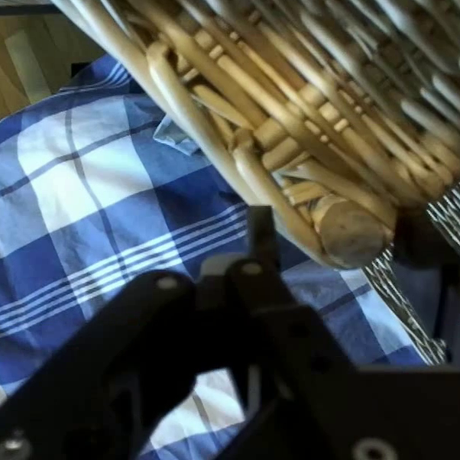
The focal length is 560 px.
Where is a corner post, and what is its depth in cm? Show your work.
Position in the image: (353, 233)
Opposite edges: (320, 204), (374, 258)
Apparent size = sqrt((374 - 320)**2 + (258 - 204)**2) = 76 px
Actual size ~ 2.3 cm
Depth = focal length * actual size / apparent size = 560 * 2.3 / 76 = 16.9 cm
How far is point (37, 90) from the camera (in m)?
1.494
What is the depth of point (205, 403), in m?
0.670
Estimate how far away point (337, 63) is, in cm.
17.4
